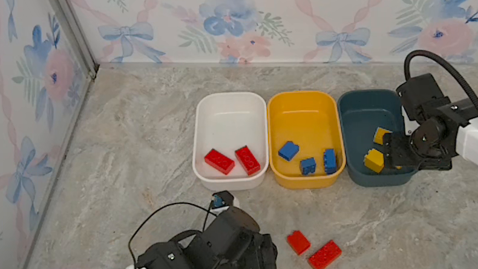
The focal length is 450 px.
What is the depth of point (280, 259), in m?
0.902
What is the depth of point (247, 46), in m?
1.217
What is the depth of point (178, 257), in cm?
58.3
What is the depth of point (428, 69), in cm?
123.5
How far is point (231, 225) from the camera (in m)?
0.612
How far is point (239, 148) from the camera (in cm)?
103.5
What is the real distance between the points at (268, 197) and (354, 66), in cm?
46.8
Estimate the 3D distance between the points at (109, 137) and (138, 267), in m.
0.597
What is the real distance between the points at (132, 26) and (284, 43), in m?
0.399
